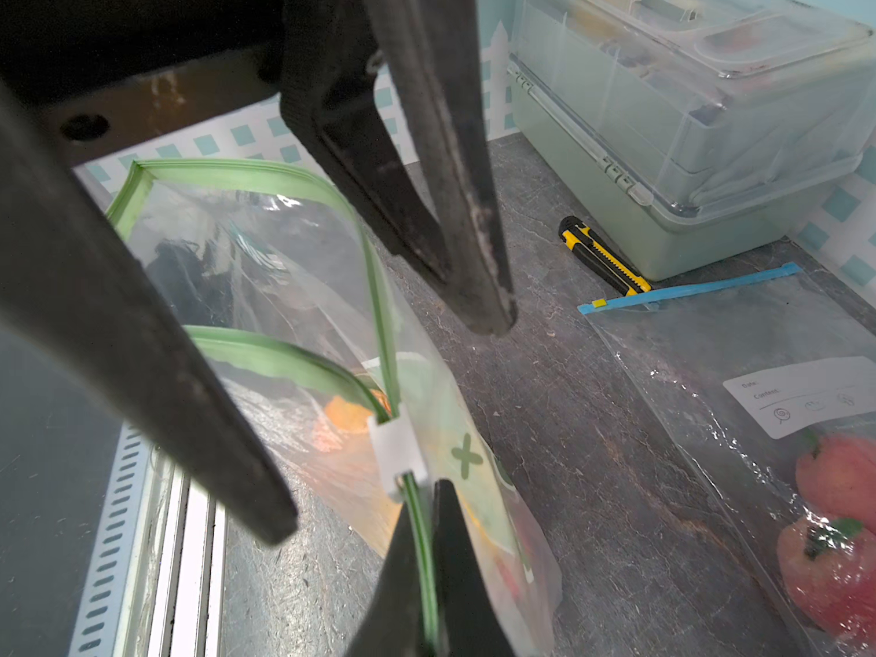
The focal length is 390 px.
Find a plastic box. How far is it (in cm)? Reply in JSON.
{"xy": [701, 88], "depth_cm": 34.0}
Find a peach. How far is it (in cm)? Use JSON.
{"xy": [856, 479], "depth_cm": 28.8}
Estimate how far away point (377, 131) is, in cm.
11.0
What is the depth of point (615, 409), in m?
0.396
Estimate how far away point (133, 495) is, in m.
0.399
